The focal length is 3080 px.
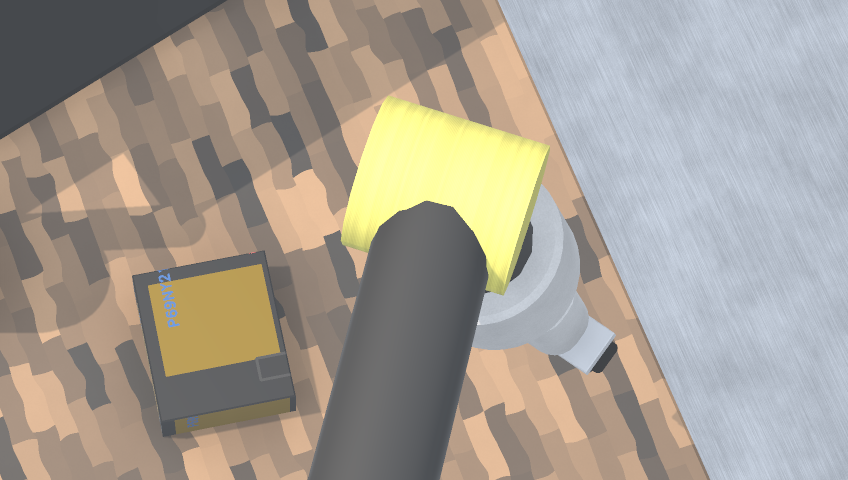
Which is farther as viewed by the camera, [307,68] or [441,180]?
[307,68]

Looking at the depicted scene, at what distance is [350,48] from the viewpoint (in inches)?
67.81

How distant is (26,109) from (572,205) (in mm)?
305

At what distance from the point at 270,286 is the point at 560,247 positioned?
0.36 metres

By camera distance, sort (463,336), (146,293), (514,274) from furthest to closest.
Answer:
(146,293), (514,274), (463,336)

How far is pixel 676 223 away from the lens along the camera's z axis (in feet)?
8.00

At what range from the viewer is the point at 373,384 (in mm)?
1175

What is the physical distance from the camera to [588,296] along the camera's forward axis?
65.99 inches

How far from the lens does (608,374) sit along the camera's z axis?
1661 mm

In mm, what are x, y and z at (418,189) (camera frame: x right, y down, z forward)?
(-2, -20, 1220)

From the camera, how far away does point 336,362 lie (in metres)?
1.66

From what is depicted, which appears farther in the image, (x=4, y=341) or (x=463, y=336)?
(x=4, y=341)

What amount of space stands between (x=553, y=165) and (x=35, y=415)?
31.6 centimetres

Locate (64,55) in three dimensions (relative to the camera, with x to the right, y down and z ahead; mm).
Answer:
(-200, -102, 1707)

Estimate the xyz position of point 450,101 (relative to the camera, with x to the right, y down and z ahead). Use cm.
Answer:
(1.5, -7.7, 171.3)

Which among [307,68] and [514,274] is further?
[307,68]

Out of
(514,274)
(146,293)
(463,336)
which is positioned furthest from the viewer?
(146,293)

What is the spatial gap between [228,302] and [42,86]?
171 millimetres

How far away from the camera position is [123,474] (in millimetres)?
1630

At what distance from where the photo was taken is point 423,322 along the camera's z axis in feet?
3.90

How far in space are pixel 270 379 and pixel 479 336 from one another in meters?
0.31

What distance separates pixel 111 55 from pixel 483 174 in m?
0.53

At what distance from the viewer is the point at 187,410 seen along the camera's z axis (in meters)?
1.62
